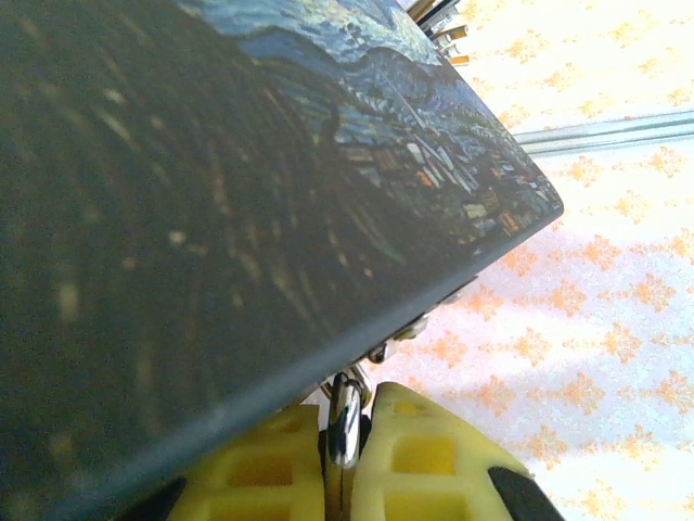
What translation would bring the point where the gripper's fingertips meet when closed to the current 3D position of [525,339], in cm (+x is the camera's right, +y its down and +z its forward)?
(28.4, 8.6, 56.5)

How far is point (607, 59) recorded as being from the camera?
572 millimetres

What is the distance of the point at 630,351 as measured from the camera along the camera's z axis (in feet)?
2.038

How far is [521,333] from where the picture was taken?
2.173 feet

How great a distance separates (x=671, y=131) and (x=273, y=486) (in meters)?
0.860

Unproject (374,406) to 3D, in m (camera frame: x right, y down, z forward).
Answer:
(0.006, 0.028, 0.084)

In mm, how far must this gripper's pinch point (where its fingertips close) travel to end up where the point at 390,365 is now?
618

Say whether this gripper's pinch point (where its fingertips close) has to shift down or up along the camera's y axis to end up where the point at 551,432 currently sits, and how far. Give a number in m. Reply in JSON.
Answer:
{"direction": "down", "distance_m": 0.213}

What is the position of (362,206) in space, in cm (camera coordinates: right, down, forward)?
(0.3, -0.9, 7.0)

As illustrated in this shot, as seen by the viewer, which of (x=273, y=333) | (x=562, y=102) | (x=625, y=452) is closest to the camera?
(x=273, y=333)

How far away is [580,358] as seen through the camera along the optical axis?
633 millimetres

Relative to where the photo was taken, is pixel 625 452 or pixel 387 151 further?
pixel 625 452

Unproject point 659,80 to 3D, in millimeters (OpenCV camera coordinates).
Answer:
(457, -259, 607)

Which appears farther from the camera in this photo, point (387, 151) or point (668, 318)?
point (668, 318)

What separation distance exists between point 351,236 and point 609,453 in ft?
2.286

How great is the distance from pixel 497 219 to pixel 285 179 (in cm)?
5.0

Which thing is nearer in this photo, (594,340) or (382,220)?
(382,220)

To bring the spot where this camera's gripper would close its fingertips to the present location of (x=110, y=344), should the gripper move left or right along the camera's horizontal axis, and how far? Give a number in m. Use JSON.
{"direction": "left", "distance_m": 0.025}

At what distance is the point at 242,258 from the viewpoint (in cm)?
5.4

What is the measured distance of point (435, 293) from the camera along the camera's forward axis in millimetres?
71

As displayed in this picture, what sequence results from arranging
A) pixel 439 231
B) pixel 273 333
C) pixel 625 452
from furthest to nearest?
pixel 625 452, pixel 439 231, pixel 273 333

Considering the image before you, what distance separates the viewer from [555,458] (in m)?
0.601

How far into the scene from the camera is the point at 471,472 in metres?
0.062

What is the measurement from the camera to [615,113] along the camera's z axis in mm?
676

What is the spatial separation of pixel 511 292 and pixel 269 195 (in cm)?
68.8

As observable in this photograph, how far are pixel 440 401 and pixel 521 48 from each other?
0.513m
